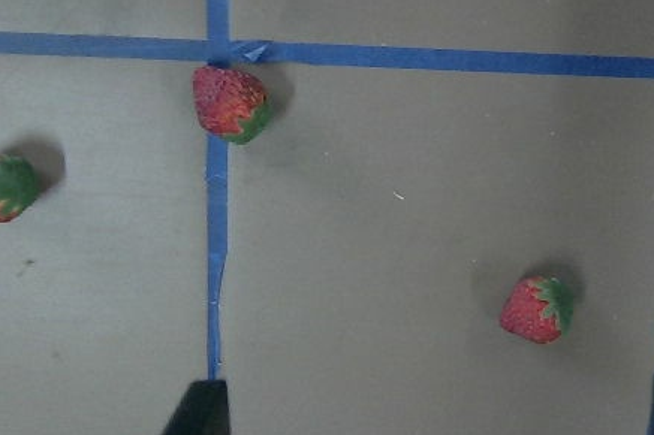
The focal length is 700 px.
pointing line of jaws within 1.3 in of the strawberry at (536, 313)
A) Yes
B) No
B) No

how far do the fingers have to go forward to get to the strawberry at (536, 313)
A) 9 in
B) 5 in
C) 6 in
C) 6 in

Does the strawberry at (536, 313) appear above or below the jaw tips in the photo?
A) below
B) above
B) above

